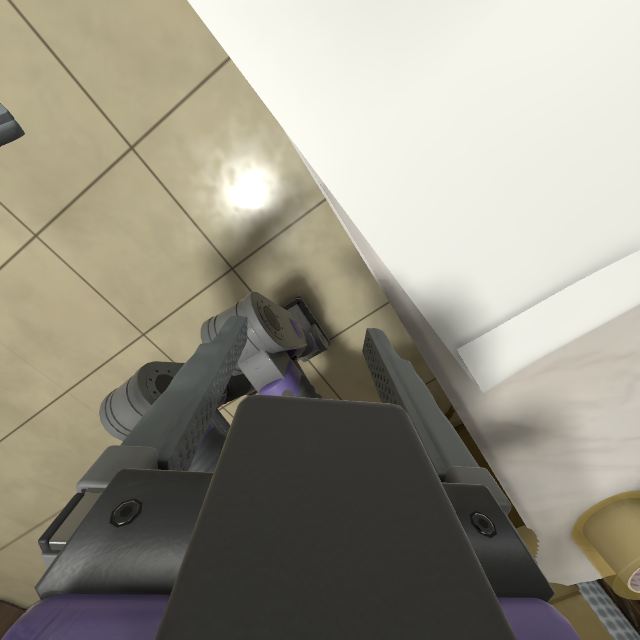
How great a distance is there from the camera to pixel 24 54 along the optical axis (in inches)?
20.91

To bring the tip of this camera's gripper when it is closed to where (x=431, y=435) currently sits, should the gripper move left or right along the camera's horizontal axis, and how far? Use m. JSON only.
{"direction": "right", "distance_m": 0.044}

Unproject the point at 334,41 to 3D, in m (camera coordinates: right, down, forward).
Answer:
(0.007, -0.139, 0.135)

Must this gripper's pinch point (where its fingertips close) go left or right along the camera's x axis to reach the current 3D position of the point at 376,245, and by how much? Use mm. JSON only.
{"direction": "right", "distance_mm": 45}

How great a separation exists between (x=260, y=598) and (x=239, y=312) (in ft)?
1.204

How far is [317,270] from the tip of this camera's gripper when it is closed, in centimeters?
58.4

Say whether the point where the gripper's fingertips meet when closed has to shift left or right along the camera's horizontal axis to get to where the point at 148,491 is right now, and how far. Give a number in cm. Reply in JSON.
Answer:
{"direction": "left", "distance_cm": 2.5}

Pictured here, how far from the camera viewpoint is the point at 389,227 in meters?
0.171

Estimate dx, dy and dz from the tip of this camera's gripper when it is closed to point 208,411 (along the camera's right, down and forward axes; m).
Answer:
(-0.034, 0.025, -0.067)

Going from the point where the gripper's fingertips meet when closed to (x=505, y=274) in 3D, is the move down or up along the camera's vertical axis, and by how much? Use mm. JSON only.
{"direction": "up", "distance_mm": 41}

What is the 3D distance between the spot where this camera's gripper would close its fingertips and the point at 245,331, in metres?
0.037

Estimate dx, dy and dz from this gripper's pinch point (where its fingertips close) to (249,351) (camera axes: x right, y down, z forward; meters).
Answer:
(-0.090, 0.035, 0.208)

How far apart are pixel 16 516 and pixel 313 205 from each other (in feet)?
5.163

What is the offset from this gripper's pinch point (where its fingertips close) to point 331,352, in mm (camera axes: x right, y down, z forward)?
(44, 92, 668)

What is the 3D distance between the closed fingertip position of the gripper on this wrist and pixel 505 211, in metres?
0.149

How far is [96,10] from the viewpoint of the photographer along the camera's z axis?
514 mm

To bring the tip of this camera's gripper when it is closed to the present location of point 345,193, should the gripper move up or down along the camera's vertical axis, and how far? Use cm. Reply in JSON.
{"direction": "up", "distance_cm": 8.5}

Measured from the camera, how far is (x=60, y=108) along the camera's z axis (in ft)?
1.859

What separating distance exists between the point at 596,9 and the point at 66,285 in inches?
38.89

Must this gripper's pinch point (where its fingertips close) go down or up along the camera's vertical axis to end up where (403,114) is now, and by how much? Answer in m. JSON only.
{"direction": "up", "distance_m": 0.122}
